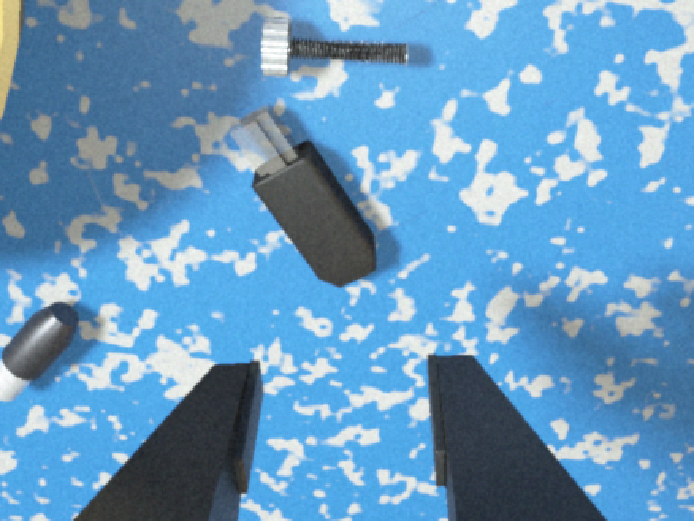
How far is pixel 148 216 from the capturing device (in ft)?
0.848

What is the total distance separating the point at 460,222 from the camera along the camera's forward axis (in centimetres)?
25.9

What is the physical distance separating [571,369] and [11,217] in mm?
174

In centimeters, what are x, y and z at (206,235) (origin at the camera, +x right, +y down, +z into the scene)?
(-4.0, -0.7, 26.2)

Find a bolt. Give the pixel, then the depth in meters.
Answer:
(328,49), 0.223 meters

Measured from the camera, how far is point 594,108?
0.240 m

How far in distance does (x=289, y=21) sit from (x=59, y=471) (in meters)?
0.177

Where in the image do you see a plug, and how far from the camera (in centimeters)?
(306,198), 24.1 centimeters

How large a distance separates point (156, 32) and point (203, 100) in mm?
21

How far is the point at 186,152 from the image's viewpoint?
24.8cm

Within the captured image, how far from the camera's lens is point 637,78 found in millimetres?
235

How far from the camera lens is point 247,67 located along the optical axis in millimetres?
235

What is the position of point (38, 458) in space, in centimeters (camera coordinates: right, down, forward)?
(-10.1, 6.5, 30.7)

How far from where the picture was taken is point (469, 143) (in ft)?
0.806

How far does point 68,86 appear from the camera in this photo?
0.782 feet
